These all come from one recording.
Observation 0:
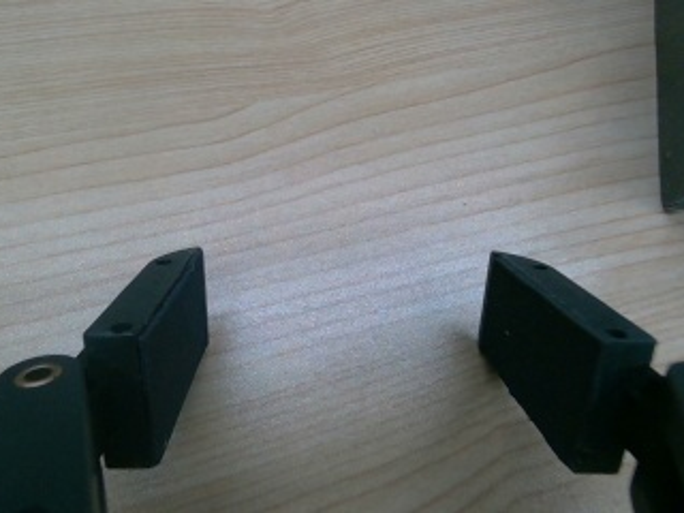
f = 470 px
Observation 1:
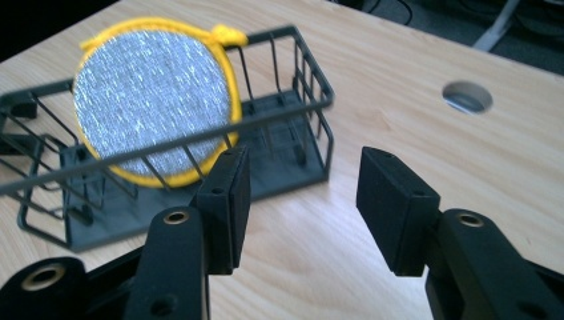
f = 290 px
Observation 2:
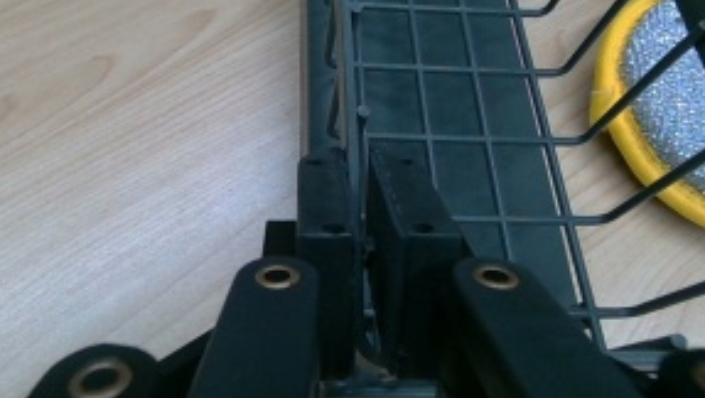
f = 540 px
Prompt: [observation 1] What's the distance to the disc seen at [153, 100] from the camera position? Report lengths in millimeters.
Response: 201

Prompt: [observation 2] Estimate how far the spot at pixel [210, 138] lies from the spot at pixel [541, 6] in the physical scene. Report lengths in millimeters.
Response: 176

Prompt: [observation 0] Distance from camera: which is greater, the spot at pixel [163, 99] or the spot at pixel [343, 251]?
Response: spot at pixel [163, 99]

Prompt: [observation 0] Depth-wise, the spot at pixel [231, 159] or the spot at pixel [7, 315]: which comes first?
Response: spot at pixel [7, 315]

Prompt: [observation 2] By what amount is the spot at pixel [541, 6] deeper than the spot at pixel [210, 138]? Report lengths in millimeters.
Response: 58

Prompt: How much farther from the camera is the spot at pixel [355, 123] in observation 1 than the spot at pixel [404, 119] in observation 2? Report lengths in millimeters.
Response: 93

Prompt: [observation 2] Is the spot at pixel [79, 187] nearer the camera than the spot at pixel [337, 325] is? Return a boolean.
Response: false

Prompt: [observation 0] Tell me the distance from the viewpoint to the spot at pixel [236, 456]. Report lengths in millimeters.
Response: 95

